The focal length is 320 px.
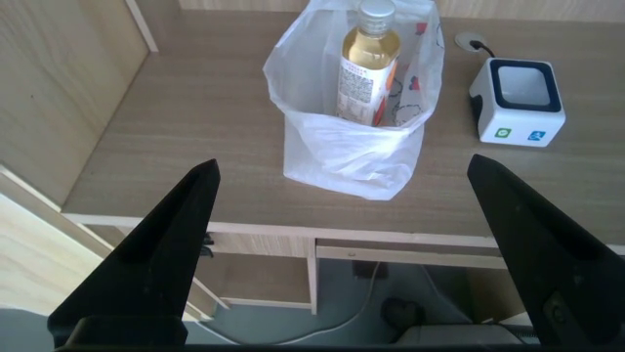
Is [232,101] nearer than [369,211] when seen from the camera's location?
No

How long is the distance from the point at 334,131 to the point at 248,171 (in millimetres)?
141

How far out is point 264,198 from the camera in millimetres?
395

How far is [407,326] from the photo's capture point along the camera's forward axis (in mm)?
941

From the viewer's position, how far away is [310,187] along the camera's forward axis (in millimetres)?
403

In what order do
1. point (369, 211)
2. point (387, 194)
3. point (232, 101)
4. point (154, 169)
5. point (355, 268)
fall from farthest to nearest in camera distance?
point (355, 268), point (232, 101), point (154, 169), point (369, 211), point (387, 194)

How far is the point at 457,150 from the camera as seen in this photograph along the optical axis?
0.437 meters

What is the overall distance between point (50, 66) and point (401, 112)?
406 mm

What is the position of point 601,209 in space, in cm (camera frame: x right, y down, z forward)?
(34.3, 2.9, 38.6)

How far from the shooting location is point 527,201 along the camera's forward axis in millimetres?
96

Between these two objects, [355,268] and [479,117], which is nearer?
[479,117]

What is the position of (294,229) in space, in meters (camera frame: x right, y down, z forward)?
(-0.019, 0.052, 0.378)

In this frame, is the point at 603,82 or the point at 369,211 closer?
the point at 369,211

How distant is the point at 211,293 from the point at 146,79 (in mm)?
530

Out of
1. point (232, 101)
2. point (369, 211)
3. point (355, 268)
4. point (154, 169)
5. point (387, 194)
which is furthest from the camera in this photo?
point (355, 268)

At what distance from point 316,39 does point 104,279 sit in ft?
1.573

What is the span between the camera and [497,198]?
0.361 ft

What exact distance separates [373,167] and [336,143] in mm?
45

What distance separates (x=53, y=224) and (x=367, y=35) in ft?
1.378

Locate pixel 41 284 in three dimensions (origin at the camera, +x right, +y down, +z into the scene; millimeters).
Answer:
(-521, 191, 636)

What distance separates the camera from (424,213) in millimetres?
383

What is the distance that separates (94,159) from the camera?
432 mm

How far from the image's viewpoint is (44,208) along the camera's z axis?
37.7 cm
